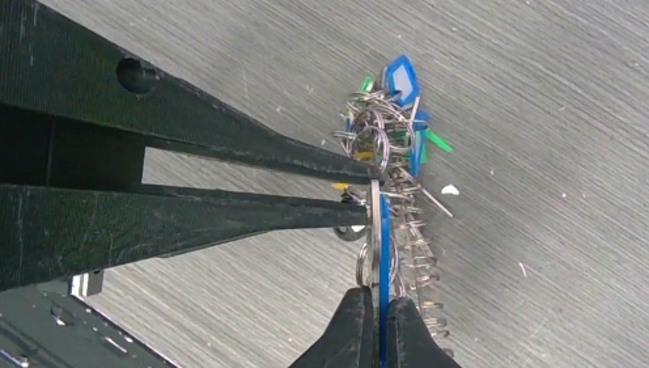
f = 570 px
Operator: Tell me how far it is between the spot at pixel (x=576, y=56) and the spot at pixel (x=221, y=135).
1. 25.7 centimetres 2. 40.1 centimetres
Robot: 1. 25.7 centimetres
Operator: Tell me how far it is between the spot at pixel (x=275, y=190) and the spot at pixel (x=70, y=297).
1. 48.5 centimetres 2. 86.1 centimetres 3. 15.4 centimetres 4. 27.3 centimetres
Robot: 3. 15.4 centimetres
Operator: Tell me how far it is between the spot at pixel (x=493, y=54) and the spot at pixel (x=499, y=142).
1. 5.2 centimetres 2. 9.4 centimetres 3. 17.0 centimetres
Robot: 1. 5.2 centimetres
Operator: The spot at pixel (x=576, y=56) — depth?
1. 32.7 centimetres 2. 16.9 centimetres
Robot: 1. 32.7 centimetres
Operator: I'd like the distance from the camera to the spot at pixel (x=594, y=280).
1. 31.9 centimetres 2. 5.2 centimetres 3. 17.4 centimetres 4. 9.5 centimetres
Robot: 1. 31.9 centimetres
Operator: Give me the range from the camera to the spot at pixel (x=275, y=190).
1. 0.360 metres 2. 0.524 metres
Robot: 1. 0.360 metres
